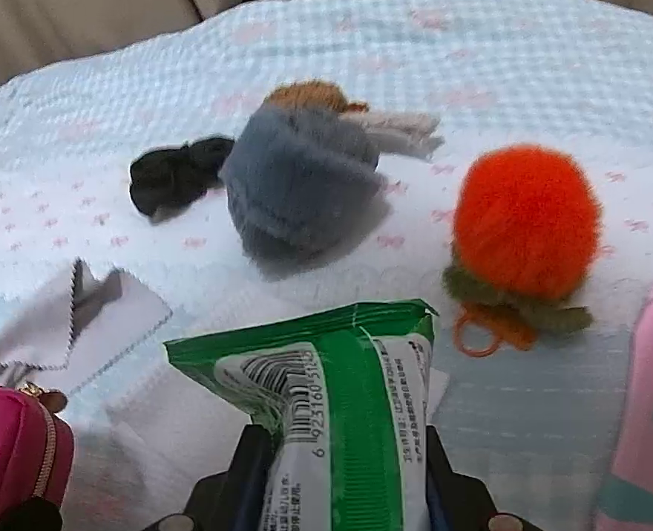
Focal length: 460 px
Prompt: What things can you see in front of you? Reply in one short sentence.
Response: I see a green and white packet, a fuzzy orange ball-shaped item, a grey fluffy item, a black bunched item, a grey cloth and a pink zipped pouch on a patterned cover.

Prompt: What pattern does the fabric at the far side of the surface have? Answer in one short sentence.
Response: It has a light blue and white checked pattern with small pink motifs.

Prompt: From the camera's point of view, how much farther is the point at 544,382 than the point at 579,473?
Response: Approx. 2.9 cm.

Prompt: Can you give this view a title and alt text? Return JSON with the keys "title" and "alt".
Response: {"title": "Packet Held Over a Patterned Cover", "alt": "A gripper's black jaws at a green and white packet, with fuzzy orange and grey items lying on a pale patterned cover beyond it."}

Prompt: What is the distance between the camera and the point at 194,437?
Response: Approx. 18.8 cm.

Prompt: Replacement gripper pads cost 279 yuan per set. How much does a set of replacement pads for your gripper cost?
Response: 279 yuan

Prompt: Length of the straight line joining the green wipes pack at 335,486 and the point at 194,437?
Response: Approx. 12.4 cm.

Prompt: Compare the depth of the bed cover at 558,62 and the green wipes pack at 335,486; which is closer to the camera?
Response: The green wipes pack.

